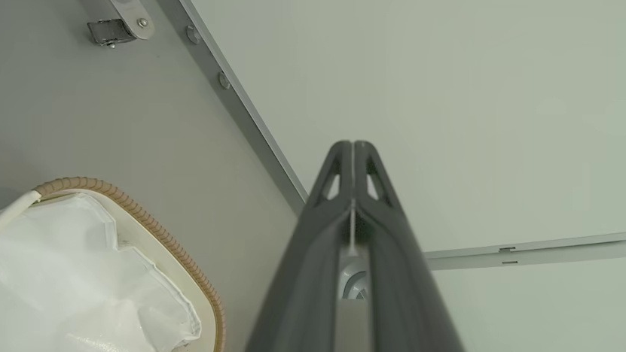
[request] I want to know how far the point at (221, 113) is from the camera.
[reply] About 77.5cm.
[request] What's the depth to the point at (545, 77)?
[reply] About 54.6cm from the camera.
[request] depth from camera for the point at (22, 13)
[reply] Roughly 47.1cm from the viewpoint.
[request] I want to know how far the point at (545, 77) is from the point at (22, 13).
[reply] Straight line: 76.2cm.
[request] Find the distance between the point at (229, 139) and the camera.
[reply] Estimated at 78.4cm.
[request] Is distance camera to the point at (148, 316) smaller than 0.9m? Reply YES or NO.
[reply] YES.
